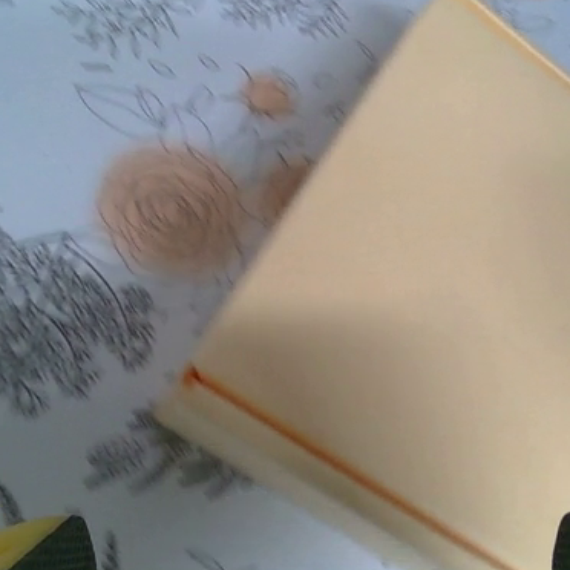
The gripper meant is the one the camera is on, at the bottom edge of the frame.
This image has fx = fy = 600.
Aligning the claw with the box at (x=461, y=293) in the gripper's frame takes 1.4 in to the right and 0.6 in up.
The along-axis distance from the fingertips to the box at (x=461, y=293) works out to 2.6 in.
